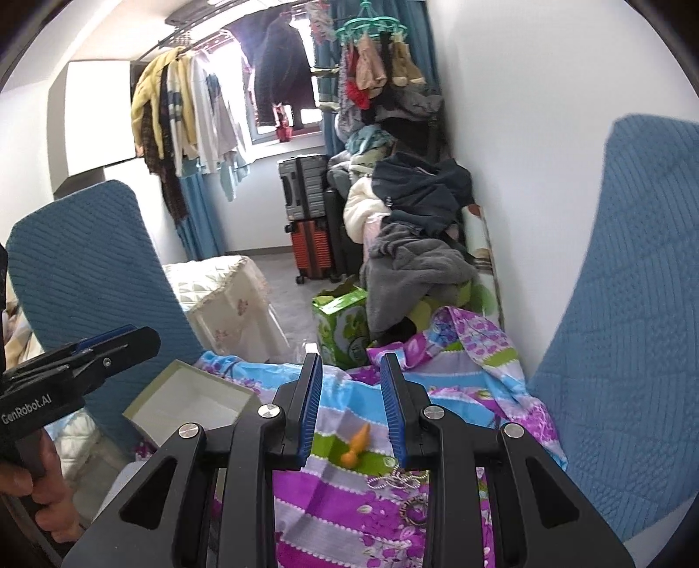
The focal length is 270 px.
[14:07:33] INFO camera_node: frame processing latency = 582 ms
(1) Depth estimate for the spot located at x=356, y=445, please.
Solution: ~0.367 m
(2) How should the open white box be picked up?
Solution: Grip one of its side walls gently so that it doesn't bend or tip over.
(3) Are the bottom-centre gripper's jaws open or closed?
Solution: They're open
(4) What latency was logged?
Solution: The logged frame processing latency was 582 ms.
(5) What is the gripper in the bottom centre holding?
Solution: Nothing
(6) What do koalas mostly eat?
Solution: Koalas mostly eat eucalyptus leaves.
